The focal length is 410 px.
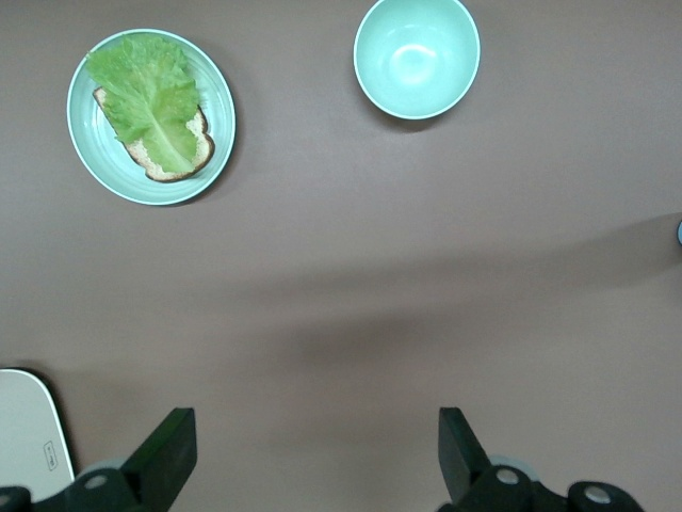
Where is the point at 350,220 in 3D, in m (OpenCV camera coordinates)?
(0.007, -0.051, 0.522)

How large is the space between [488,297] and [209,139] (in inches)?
15.88

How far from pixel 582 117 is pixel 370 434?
1.612 feet

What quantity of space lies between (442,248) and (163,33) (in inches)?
16.32

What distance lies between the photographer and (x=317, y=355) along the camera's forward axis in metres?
0.555

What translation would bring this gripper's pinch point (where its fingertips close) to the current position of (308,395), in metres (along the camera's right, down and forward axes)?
(-0.039, 0.122, 0.401)

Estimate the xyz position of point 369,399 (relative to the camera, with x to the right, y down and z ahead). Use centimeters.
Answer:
(3.4, 19.0, 56.4)

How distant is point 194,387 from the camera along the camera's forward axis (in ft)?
1.860

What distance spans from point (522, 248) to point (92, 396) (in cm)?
61.7

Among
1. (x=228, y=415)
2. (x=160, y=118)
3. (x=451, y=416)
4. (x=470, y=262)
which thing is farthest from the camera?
(x=228, y=415)

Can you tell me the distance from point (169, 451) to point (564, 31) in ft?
1.877

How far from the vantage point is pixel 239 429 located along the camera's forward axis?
57.6cm

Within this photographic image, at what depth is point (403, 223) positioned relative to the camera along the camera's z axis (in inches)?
20.55

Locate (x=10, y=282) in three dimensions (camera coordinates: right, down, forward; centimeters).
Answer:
(-44.6, 2.9, 54.5)

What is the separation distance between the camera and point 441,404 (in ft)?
1.849

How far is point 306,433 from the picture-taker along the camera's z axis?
575 mm

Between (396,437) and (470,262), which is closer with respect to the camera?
(470,262)

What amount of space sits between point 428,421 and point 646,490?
0.326 m

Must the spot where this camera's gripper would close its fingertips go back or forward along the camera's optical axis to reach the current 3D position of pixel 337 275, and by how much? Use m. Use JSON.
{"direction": "forward", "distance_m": 0.371}

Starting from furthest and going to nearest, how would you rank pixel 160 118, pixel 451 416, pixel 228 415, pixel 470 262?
pixel 228 415, pixel 470 262, pixel 160 118, pixel 451 416

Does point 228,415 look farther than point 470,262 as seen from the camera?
Yes

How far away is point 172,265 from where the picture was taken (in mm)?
537

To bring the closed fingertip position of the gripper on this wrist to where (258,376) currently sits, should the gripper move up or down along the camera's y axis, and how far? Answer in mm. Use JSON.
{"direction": "down", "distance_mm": 95}

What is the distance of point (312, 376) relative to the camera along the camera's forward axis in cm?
56.0

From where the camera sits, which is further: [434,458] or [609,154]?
[434,458]

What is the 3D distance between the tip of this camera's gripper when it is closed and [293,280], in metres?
0.379

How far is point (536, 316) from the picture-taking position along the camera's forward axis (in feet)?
1.769
